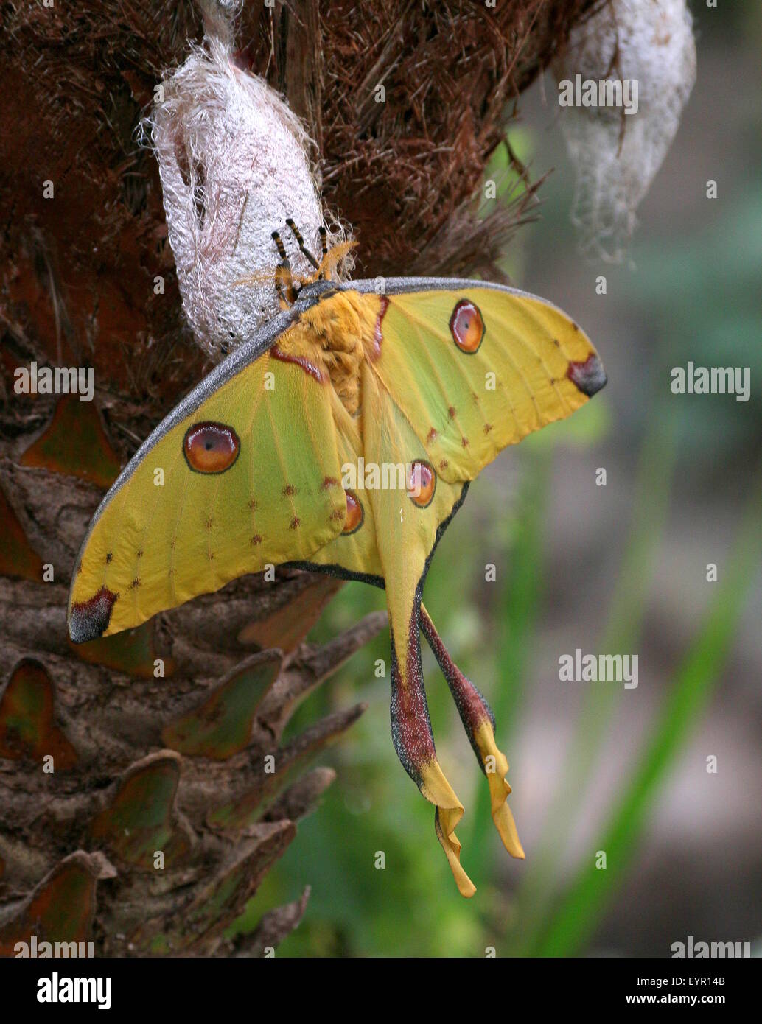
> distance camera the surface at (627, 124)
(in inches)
20.8 inches
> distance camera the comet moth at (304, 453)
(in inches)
17.3 inches
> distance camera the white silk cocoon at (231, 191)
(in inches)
16.5 inches
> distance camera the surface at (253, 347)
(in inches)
16.6 inches
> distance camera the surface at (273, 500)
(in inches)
17.1 inches
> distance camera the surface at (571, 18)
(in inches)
19.2 inches
